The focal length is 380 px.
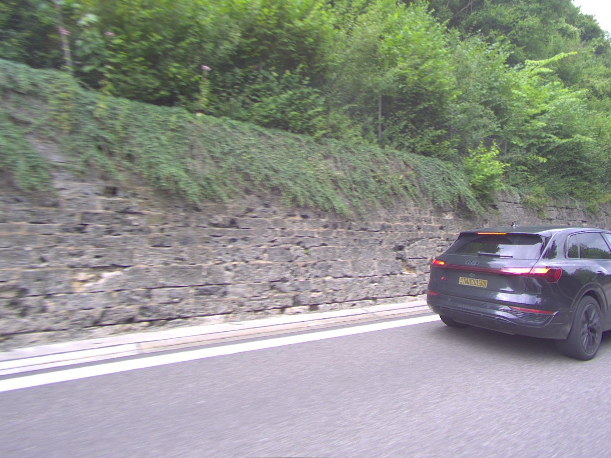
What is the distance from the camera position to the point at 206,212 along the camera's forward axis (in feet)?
19.5

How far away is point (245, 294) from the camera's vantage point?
5926 millimetres

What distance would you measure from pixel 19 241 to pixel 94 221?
872mm

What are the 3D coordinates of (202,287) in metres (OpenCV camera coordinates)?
(-1.57, 0.86, 5.69)

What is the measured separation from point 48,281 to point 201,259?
6.40ft

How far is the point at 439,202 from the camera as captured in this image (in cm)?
903

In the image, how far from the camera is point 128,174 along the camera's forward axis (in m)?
5.41

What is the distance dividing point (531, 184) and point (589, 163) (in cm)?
422

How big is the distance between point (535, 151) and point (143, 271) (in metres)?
12.9

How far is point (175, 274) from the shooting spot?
18.0 ft

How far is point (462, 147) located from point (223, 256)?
7907mm

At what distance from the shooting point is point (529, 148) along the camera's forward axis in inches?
475

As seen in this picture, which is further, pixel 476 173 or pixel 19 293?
pixel 476 173

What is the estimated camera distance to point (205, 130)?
6.25 meters

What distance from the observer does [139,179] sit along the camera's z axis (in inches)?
216

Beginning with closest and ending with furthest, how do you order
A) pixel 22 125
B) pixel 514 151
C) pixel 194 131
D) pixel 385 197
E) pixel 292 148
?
pixel 22 125, pixel 194 131, pixel 292 148, pixel 385 197, pixel 514 151

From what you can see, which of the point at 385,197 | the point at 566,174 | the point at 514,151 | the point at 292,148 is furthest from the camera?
the point at 566,174

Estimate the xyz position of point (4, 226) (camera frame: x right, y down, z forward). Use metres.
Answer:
(-3.70, -0.03, 4.51)

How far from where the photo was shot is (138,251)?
17.3 ft

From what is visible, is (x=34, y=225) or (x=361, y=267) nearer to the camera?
(x=34, y=225)

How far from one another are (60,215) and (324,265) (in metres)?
4.19

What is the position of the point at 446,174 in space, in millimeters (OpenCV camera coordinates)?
(3485, -1297, 9458)

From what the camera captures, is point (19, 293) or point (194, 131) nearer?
point (19, 293)
